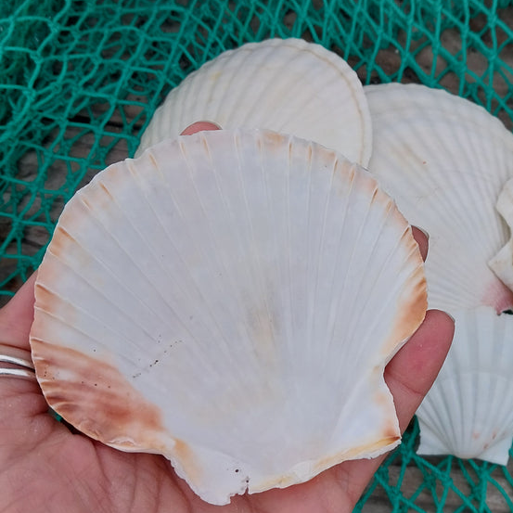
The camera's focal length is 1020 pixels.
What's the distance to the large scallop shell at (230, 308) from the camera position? 29.7 centimeters
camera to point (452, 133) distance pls 38.2 centimeters
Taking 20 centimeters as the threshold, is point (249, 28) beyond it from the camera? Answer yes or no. yes
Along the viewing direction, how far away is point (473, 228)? 38.2 centimeters
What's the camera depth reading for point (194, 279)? 29.5 centimeters
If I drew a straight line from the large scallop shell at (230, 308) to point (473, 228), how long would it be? 11.9 centimeters
